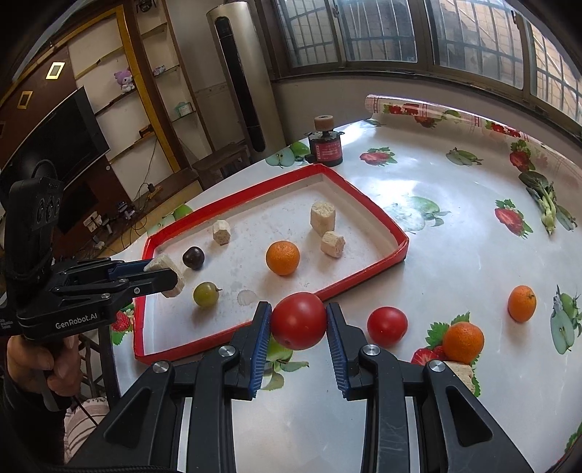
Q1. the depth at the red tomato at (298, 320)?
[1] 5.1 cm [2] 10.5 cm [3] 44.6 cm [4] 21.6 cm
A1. [2] 10.5 cm

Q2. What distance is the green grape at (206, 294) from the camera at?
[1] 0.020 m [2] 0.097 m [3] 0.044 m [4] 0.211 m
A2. [4] 0.211 m

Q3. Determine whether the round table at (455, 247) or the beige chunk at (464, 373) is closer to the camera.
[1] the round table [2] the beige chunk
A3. [2] the beige chunk

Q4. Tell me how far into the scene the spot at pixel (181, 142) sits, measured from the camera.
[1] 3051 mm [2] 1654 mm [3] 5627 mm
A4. [2] 1654 mm

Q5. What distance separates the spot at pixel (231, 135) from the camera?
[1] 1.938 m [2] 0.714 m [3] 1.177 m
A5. [1] 1.938 m

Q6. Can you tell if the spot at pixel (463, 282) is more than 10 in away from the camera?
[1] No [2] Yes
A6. [1] No

